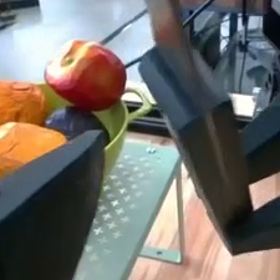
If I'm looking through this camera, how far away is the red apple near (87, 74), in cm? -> 33.0 cm
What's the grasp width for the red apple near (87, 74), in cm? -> 6.4 cm
